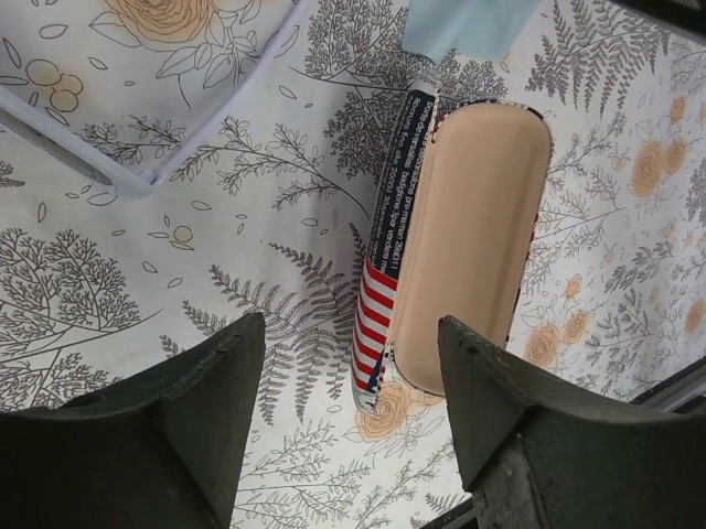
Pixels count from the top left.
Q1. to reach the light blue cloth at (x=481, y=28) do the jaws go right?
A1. yes

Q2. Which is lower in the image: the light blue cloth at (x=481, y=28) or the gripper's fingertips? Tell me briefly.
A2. The gripper's fingertips are lower in the image.

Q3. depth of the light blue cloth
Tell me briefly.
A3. Close to 22.9 centimetres.

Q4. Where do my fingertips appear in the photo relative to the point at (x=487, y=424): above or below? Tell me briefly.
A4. The fingertips appear above the point at (x=487, y=424) in the photo.

